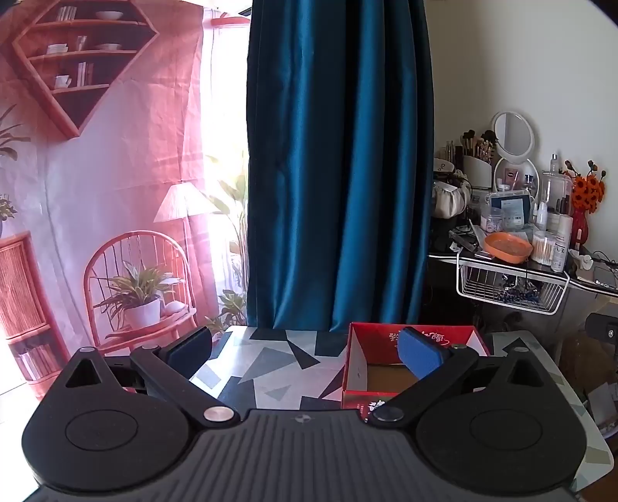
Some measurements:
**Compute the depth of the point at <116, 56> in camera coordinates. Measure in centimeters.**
59.6 cm

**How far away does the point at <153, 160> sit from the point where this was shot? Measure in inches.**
32.3 in

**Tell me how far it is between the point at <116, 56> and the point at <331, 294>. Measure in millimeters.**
1016 mm

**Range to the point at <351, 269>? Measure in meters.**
0.731 m

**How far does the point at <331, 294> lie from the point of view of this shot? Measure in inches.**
30.7 in

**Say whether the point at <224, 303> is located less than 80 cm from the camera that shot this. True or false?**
false

